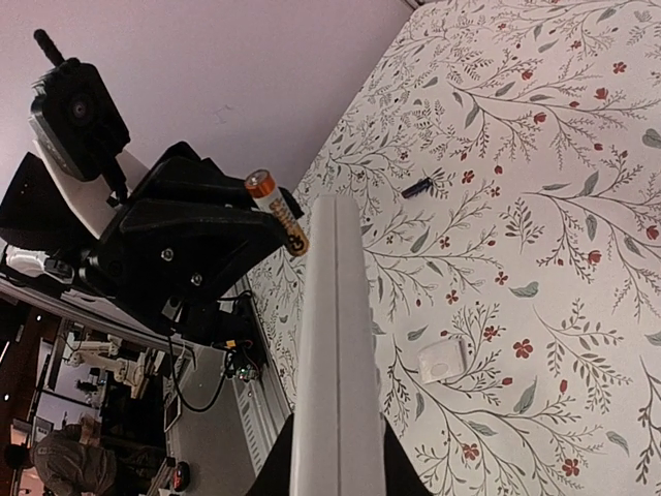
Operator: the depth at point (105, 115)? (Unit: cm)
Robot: 13.4
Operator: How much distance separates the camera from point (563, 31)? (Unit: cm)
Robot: 30.6
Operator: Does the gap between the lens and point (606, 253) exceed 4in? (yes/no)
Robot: Yes.
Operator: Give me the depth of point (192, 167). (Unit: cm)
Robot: 16.8
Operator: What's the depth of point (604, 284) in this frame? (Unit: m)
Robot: 0.211
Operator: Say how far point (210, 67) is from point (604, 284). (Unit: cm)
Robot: 69.8
